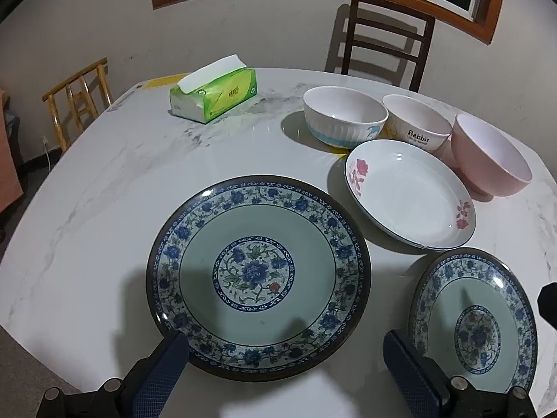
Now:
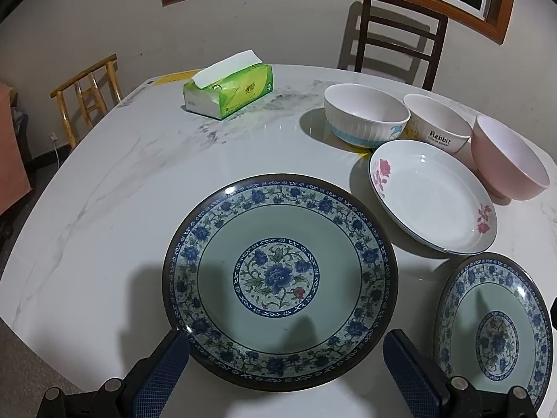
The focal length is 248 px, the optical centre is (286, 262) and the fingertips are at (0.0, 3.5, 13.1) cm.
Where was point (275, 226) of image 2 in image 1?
[252, 225]
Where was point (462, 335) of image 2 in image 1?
[441, 329]
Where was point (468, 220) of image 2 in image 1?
[447, 216]
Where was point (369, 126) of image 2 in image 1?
[346, 127]
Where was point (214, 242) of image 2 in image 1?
[195, 241]
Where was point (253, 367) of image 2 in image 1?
[230, 359]
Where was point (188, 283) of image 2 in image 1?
[170, 280]
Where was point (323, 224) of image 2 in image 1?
[299, 222]
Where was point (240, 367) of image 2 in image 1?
[218, 358]
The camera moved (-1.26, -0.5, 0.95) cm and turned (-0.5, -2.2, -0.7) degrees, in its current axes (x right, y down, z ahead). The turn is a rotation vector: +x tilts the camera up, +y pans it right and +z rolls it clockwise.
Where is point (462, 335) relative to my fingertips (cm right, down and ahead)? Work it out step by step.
Match in image 1: (441, 329)
Lens distortion: too large to triangulate
Depth ≈ 17.9 cm
Right of the camera ≈ 16.2 cm
Down from the camera ≈ 6.7 cm
Offset = (right, down, depth) - fingertips = (16.2, 6.7, 17.9) - (0.0, 3.5, 13.1) = (16.2, 3.2, 4.8) cm
If I closed now, would that point be between the fingertips? no
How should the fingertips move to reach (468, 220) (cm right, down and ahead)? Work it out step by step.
Match in image 1: (447, 216)
Lens distortion: too large to triangulate
Depth ≈ 23.9 cm
Right of the camera ≈ 22.2 cm
Down from the camera ≈ -5.1 cm
Offset = (right, down, depth) - fingertips = (22.2, -5.1, 23.9) - (0.0, 3.5, 13.1) = (22.2, -8.6, 10.8) cm
If I closed now, would that point be between the fingertips? no
